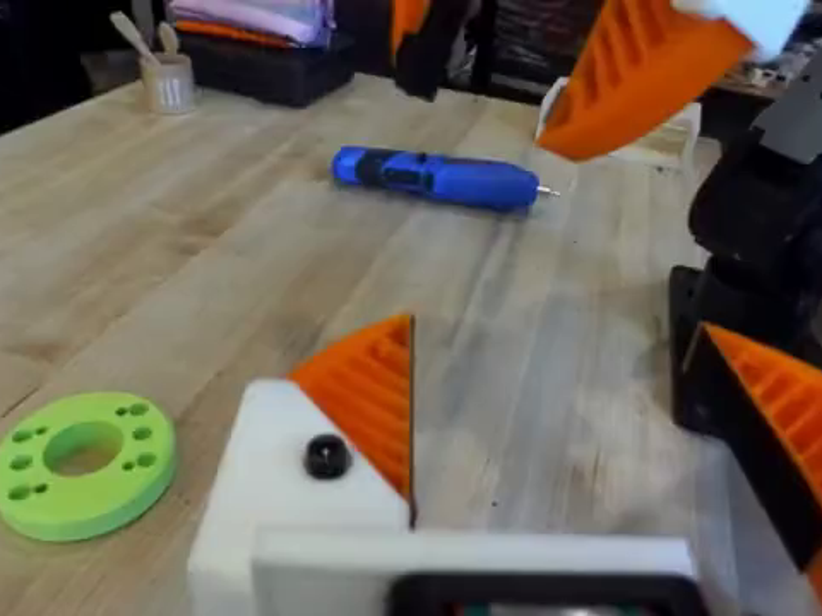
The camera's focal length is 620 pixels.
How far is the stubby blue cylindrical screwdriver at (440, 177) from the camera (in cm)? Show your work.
True size ≈ 4.3 cm
Endpoints: (438, 200), (443, 156)
Size in the image = √((443 - 438)² + (200 - 156)²) = 44 px
Distance = focal length · true size / size in the image = 620 · 4.3 / 44 = 60.6 cm
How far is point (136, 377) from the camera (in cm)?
39.6
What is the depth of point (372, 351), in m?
0.166
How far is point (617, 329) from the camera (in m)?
0.482
